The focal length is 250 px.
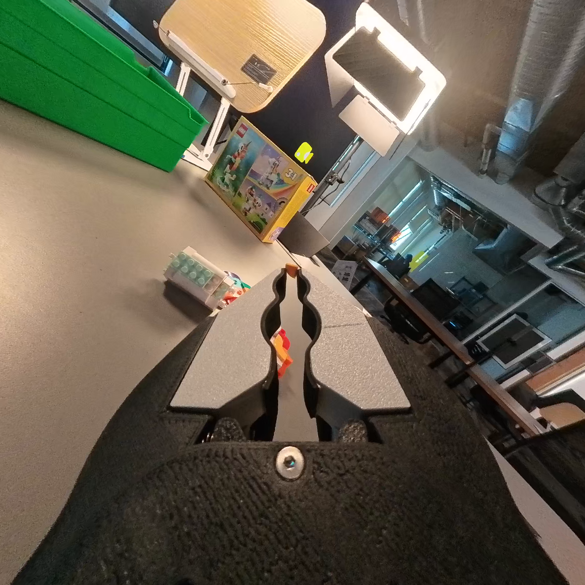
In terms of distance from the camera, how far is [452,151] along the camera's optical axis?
14.177 feet

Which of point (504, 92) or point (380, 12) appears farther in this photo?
point (504, 92)

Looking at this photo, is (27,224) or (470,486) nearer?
(470,486)

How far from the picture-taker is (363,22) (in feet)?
1.453

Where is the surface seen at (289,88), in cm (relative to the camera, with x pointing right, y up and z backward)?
(-1.6, 129.0, -155.0)

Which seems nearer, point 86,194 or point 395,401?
point 395,401

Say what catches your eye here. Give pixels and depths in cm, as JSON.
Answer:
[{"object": "light panel", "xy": [380, 72], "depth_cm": 44.7}, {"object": "partly built lego model", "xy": [196, 278], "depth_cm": 20.1}, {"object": "yellow lego box", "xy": [259, 193], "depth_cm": 45.1}, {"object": "grey table", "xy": [63, 253], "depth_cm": 16.8}, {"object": "white stand", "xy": [243, 47], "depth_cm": 49.6}, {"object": "green bin", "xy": [88, 88], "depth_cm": 27.8}]

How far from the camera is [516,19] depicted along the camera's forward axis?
88.21 inches

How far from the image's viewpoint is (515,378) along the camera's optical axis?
4859mm

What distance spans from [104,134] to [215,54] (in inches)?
13.92

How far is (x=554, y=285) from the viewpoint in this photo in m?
4.579

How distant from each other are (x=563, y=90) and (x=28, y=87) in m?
3.680

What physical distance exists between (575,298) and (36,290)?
6371 mm

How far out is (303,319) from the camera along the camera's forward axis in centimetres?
10.9

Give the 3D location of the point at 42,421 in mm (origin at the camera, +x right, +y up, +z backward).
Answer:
(-105, -54, -103)

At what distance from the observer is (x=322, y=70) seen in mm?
1558

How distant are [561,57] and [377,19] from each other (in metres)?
2.766

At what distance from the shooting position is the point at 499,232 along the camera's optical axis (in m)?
4.867
